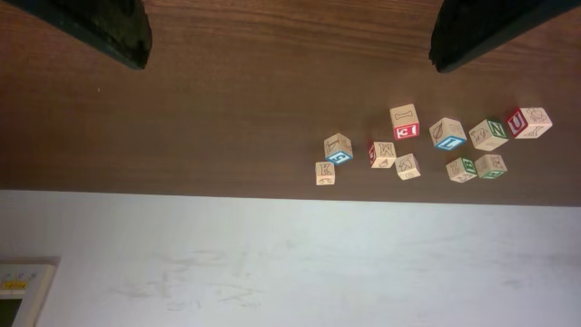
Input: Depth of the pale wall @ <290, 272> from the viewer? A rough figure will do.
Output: 56 cm
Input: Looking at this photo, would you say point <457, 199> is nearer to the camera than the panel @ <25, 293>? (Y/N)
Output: N
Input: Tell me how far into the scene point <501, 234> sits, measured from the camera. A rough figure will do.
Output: 65 cm
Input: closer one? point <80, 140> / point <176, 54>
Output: point <176, 54>
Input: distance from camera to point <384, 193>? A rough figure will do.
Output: 61 cm
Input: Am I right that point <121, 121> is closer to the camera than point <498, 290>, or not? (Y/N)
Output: Y
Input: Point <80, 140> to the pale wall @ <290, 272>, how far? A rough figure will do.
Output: 41 cm
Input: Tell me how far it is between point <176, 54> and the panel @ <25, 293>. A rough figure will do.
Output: 49 cm
